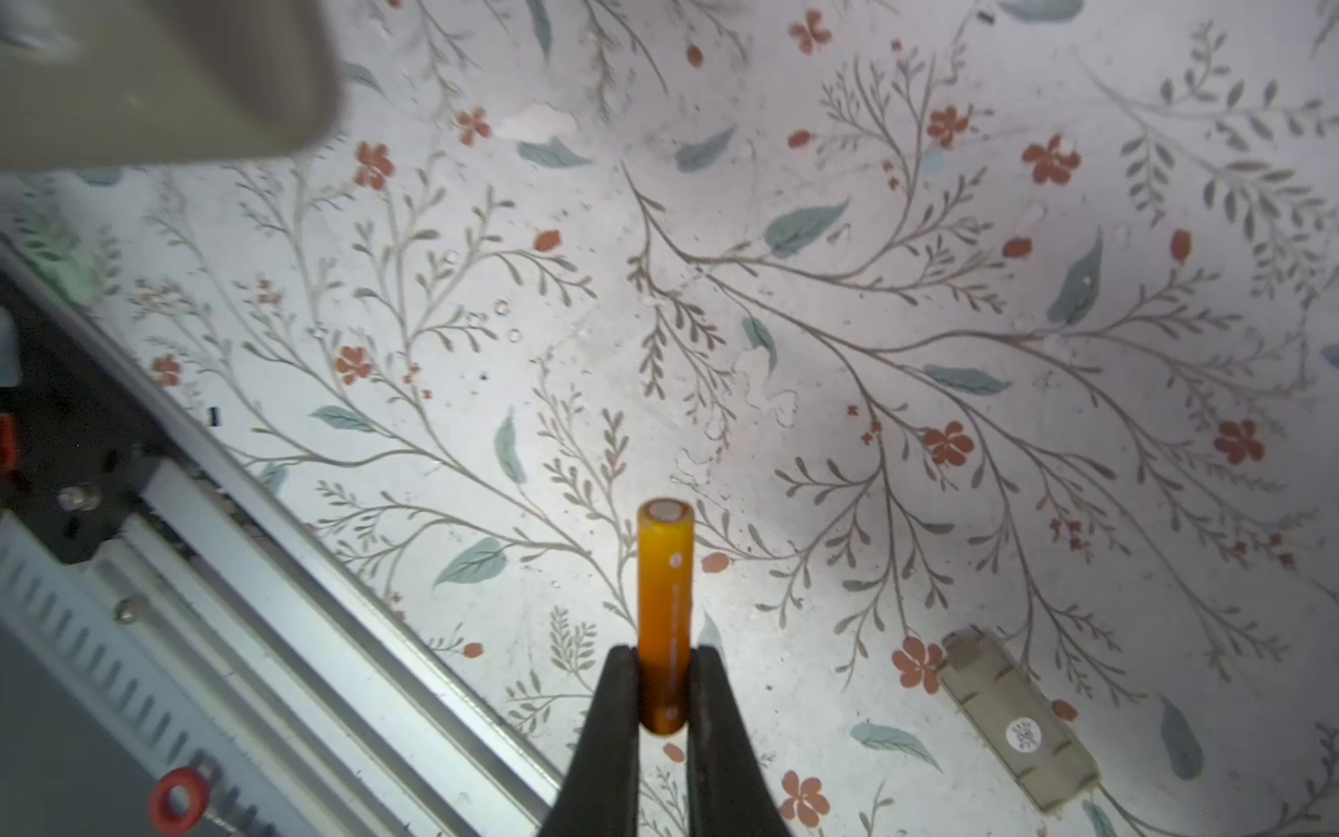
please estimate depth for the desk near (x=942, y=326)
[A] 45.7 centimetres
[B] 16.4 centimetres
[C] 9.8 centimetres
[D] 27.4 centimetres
B
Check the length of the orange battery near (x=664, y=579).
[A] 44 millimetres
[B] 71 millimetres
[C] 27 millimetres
A
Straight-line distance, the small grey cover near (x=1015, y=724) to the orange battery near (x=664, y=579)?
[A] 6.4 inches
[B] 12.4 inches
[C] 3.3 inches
A
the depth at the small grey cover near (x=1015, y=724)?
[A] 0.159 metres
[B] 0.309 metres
A
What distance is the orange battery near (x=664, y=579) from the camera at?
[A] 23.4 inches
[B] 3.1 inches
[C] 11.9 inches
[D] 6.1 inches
B
